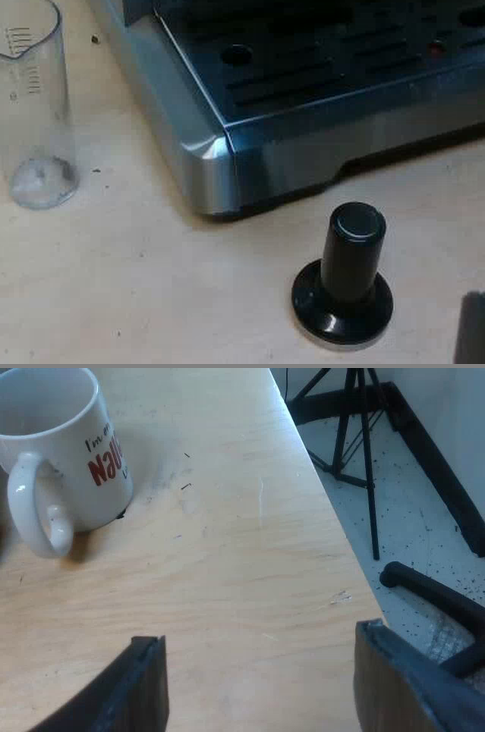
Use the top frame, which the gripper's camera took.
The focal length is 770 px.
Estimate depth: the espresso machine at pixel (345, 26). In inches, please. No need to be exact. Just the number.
18
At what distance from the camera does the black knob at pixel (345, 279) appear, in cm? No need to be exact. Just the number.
35
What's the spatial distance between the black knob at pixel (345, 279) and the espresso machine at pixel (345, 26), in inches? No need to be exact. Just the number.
7
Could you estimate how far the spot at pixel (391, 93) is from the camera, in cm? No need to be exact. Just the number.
42
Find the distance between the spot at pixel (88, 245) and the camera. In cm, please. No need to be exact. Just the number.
41
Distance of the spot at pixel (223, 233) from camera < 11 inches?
nope
